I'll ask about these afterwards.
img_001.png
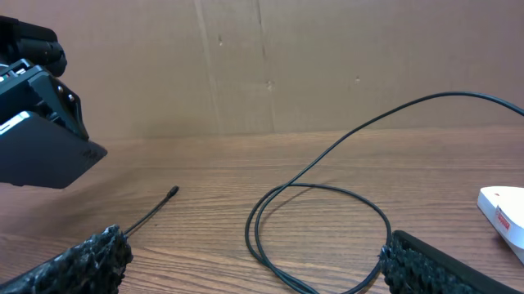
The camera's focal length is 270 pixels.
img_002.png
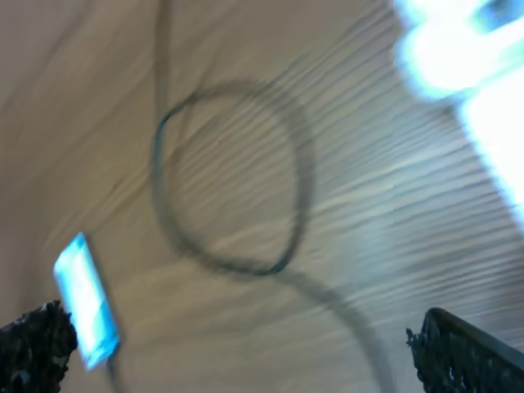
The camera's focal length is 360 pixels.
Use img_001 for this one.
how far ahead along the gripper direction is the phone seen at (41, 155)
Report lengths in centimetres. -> 16.6 centimetres
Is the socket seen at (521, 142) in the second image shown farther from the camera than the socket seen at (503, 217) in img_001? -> No
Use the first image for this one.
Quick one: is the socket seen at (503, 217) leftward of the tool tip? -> No
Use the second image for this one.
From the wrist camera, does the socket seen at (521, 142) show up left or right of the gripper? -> Right
